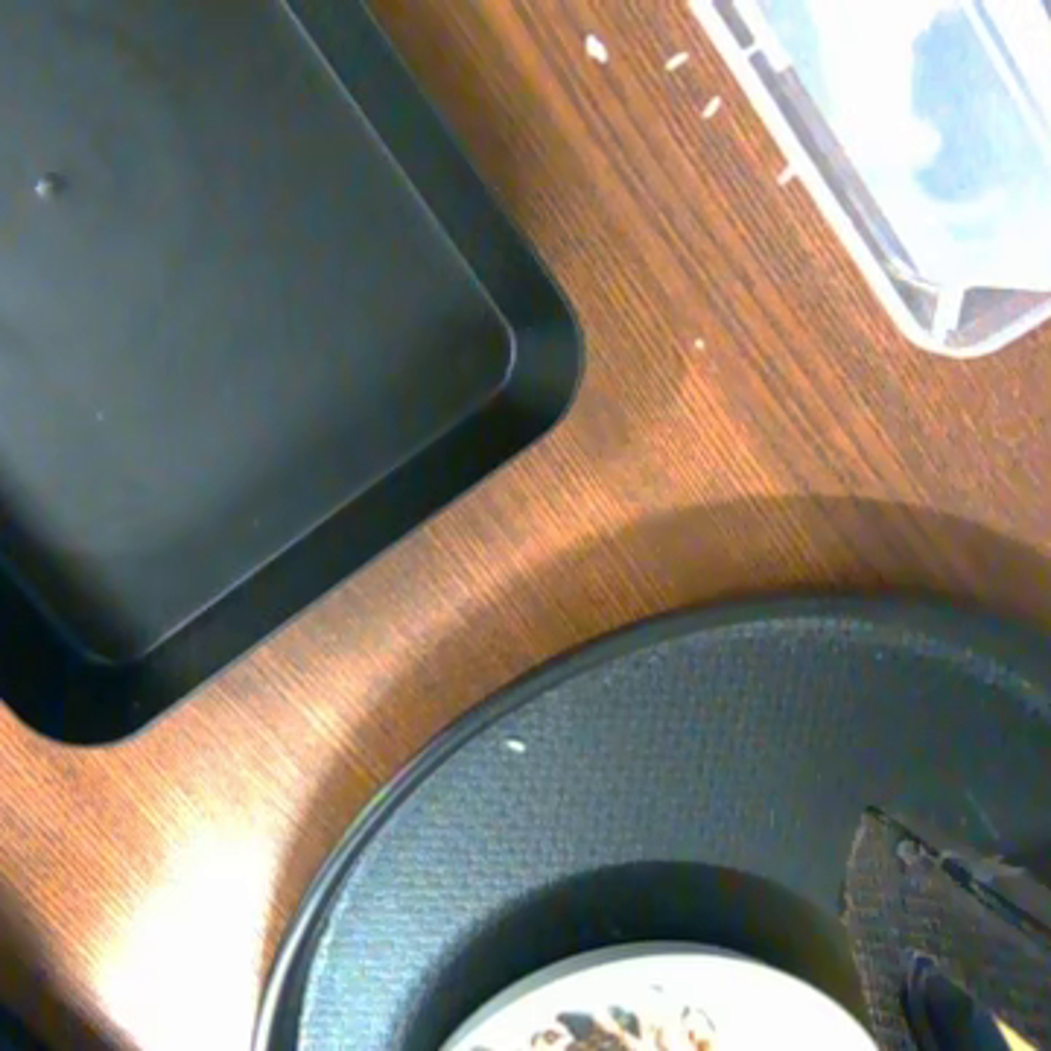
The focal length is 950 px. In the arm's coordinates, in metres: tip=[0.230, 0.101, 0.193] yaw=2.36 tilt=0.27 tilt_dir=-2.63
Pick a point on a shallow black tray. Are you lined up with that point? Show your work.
Shallow black tray: at (103, 325)
Spot straight below the gripper: (343, 508)
Error right in the picture ≈ -0.071 m
Error up in the picture ≈ 0.055 m
Picture right, in the arm's axes = (cos(yaw), sin(yaw)) = (cos(2.36), sin(2.36)) = (-0.710, 0.704)
Picture up, in the arm's axes = (-sin(yaw), cos(yaw)) = (-0.704, -0.710)
Move = error right × picture right + error up × picture up = -0.071 × (-0.710, 0.704) + 0.055 × (-0.704, -0.710) = (0.012, -0.089) m
New position = tip + move = (0.230, 0.101) + (0.012, -0.089) = (0.242, 0.012) m
Distance to move = √(0.012² + (-0.089)²) = 0.090 m
Lined up (within 0.02 m)? 0.090 ≥ 0.02, so no
